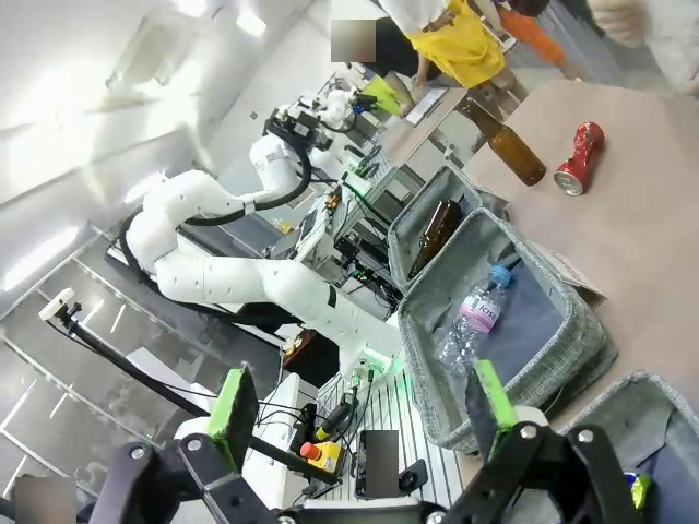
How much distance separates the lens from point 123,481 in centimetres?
7.6

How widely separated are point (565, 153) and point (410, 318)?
1.366ft

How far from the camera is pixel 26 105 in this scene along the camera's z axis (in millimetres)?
1486

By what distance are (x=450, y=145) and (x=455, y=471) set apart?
1.95m

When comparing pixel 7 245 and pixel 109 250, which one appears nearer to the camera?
pixel 7 245

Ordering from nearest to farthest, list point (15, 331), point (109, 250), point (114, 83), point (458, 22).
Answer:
point (458, 22)
point (114, 83)
point (15, 331)
point (109, 250)

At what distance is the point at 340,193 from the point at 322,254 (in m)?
0.50

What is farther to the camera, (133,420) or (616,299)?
(133,420)

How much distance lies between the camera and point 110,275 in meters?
3.94

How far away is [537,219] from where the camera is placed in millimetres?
612

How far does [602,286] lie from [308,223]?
2526 millimetres

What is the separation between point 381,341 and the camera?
0.99 meters

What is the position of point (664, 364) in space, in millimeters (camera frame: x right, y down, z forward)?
(305, 92, 294)

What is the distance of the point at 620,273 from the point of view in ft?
1.33

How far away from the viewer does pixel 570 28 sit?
80.11 inches

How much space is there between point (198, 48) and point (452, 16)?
2.08 meters

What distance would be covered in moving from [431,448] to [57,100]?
98.71 inches

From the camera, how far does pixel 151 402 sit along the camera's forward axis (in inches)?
139.31

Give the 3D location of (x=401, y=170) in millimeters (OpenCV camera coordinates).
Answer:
(286, -563, 2203)

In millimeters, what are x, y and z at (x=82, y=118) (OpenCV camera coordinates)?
(-1783, -1005, 2080)

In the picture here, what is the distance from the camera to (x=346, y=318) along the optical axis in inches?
38.17

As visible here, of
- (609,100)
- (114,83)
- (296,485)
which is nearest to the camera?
(609,100)

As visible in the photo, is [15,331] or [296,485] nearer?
[296,485]
